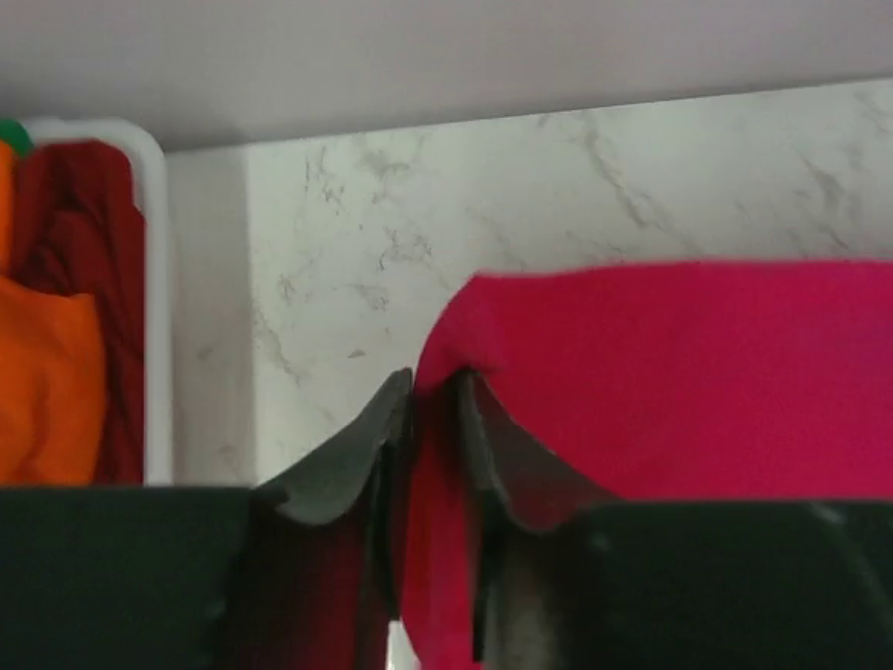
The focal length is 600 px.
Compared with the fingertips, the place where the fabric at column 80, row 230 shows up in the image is higher.
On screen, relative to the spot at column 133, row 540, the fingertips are higher.
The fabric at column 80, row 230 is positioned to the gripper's left.
